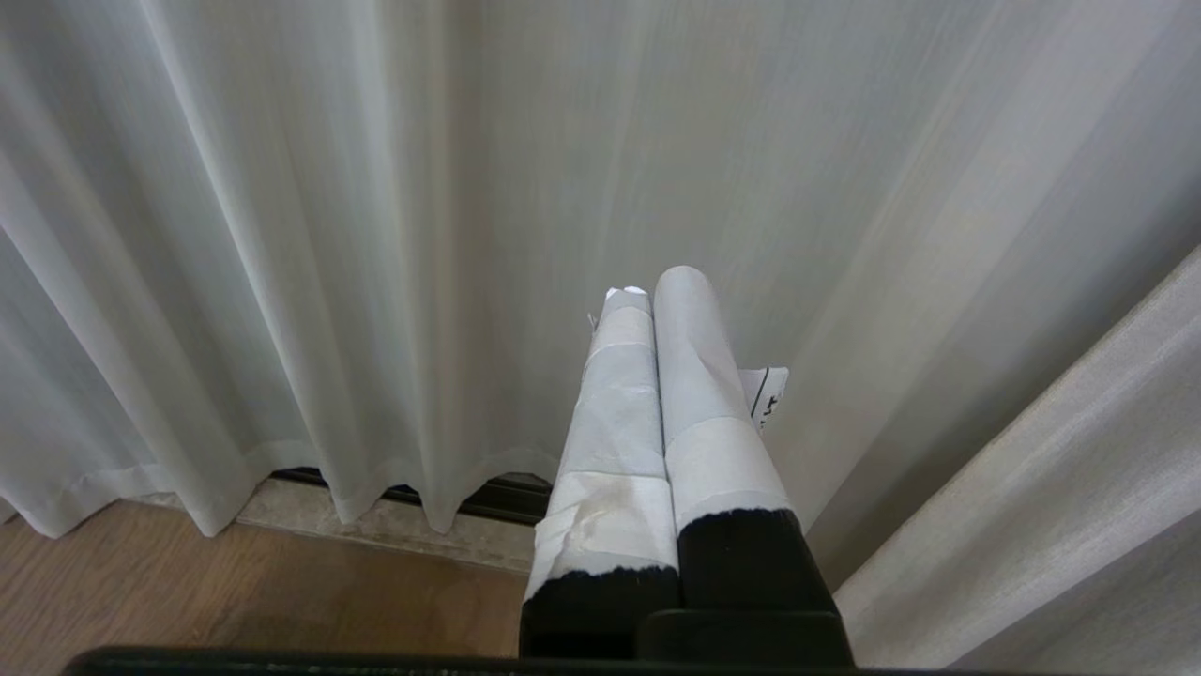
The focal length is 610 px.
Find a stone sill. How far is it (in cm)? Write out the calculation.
Position in the image: (394, 526)
Edges: (382, 547), (391, 501)
Size in the image = sqrt((391 - 382)^2 + (547 - 501)^2) = 47 px
Actual size: about 7.2 cm
Depth = focal length * actual size / size in the image = 610 * 7.2 / 47 = 93.4 cm
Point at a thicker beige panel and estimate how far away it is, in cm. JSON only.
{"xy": [1079, 489], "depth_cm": 48.4}
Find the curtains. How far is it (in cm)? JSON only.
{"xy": [375, 236], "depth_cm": 57.6}
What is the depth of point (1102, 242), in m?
0.461
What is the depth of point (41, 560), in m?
0.870
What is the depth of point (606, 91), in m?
0.517
